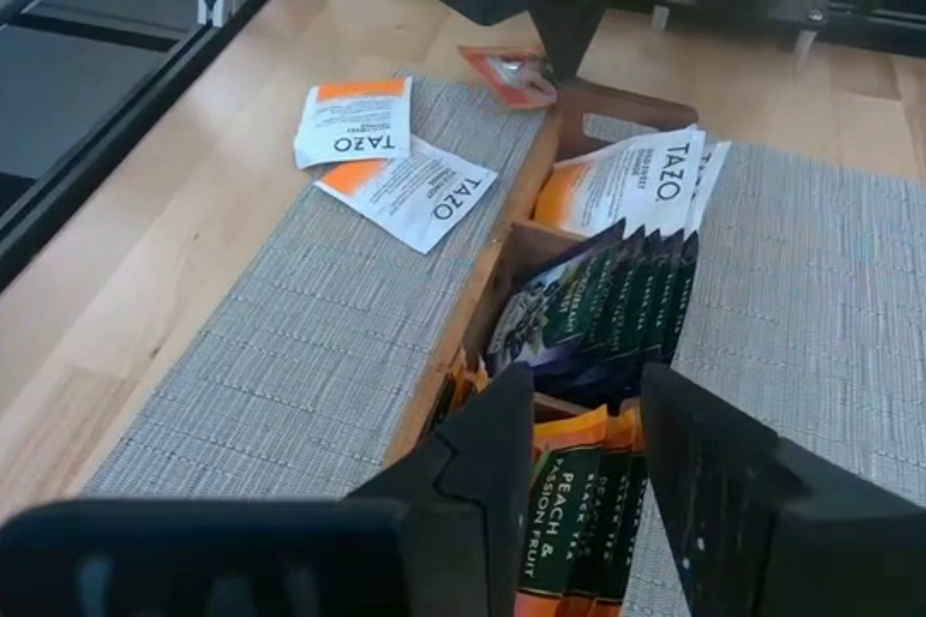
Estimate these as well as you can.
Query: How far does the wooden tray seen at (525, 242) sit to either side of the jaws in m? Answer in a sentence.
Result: The side offset from the fingertips to the wooden tray works out to 0.012 m left.
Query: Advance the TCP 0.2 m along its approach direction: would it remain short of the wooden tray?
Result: No.
